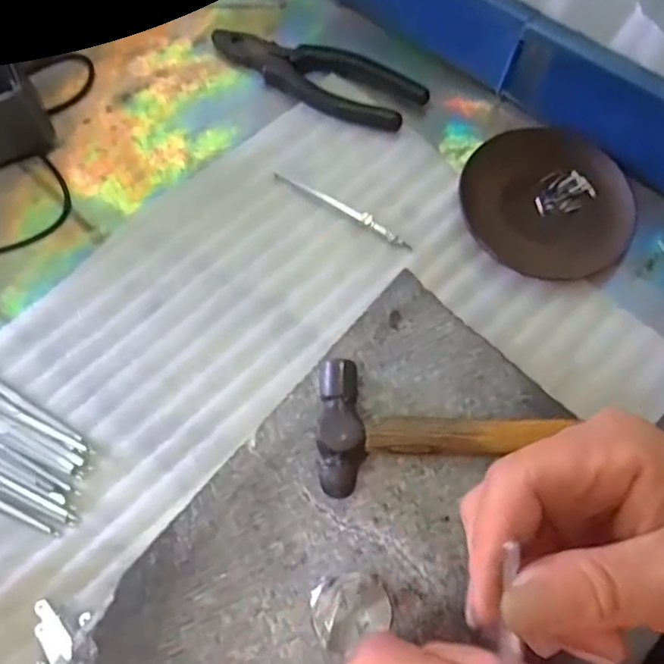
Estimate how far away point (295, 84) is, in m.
0.417
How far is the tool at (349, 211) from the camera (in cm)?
39.3
